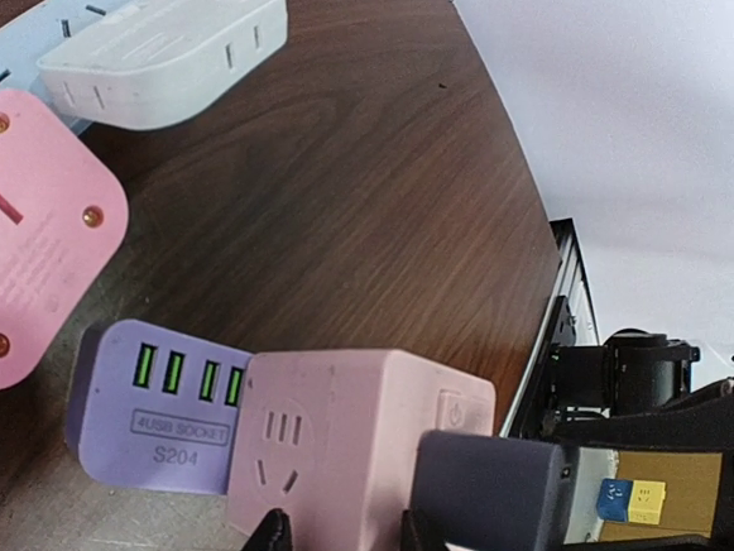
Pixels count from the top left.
Q1. Measured horizontally, which is nearer the left border of the photo: the white plug @ [148, 67] or the pink plug @ [28, 212]?
A) the pink plug B) the white plug
A1. A

Q2. Which way in the image should the white plug @ [148, 67] be dragged so it ends up nearer the pink plug @ [28, 212], left or right?
A) right B) left
A2. B

